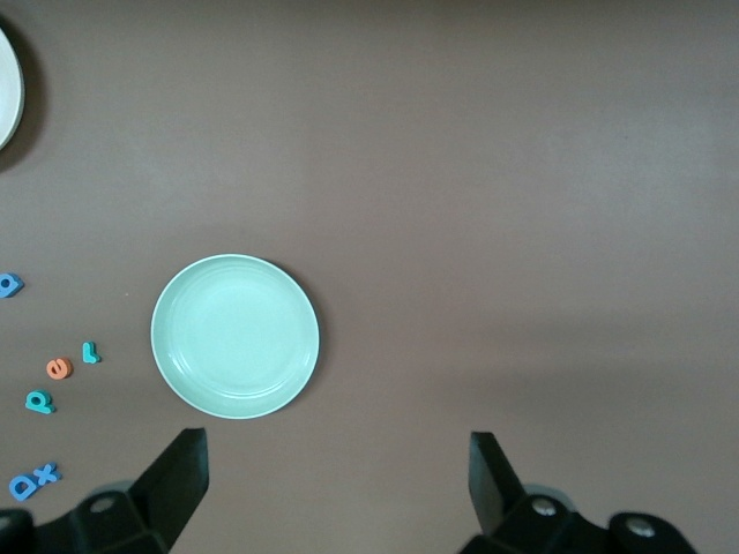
Operator: How far in front of the tool tip does the green plate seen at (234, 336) sit along the gripper's axis, ignoring sideways offset?
Robot: ~38.0 centimeters
Operator: need to line the fingers up with the green plate, which way, left or right?
Robot: Left
